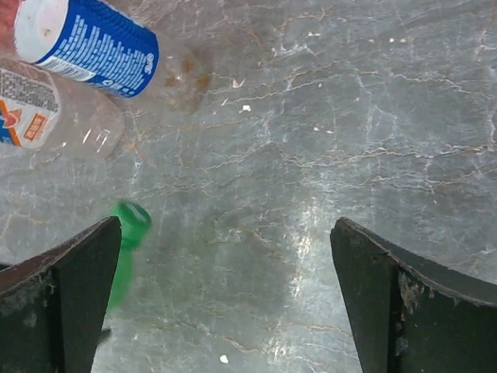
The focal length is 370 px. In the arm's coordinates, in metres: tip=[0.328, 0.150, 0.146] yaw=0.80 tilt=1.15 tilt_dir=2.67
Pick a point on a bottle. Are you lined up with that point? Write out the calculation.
Bottle: at (9, 5)
Where the gripper would land, going straight down: (328, 233)
Gap right in the image ≈ -0.109 m
Gap up in the image ≈ 0.119 m
Image right, in the arm's axes = (cos(yaw), sin(yaw)) = (cos(0.80), sin(0.80)) = (0.697, 0.717)
Image up, in the arm's axes = (-sin(yaw), cos(yaw)) = (-0.717, 0.697)
Move = gap right × image right + gap up × image up = -0.109 × (0.697, 0.717) + 0.119 × (-0.717, 0.697) = (-0.161, 0.005) m
Goal = tip + move = (0.328, 0.150) + (-0.161, 0.005) = (0.167, 0.155) m
Distance to move = √((-0.161)² + 0.005²) = 0.161 m
Lined up (within 0.02 m)? 0.161 ≥ 0.02, so no
